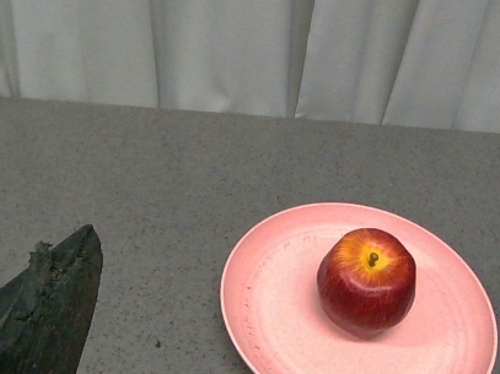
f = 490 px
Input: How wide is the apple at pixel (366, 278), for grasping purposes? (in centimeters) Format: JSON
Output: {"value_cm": 8.1}
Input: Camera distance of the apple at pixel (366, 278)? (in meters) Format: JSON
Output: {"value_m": 0.369}
